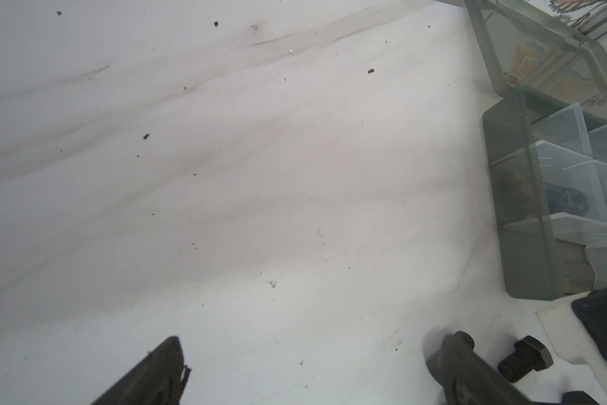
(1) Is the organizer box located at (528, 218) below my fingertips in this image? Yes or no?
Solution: No.
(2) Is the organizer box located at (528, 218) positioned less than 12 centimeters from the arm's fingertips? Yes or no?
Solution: no
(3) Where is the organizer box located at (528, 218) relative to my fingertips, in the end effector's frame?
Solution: It's 19 centimeters to the right, 3 centimeters down and 14 centimeters forward in the gripper's frame.
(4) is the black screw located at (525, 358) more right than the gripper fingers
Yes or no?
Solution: yes
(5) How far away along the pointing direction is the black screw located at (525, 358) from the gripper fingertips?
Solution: Looks like 8 centimeters.
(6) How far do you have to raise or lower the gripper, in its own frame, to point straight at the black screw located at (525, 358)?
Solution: The up/down move of the end effector in its own frame that lines it up with the black screw located at (525, 358) is 12 centimeters down.
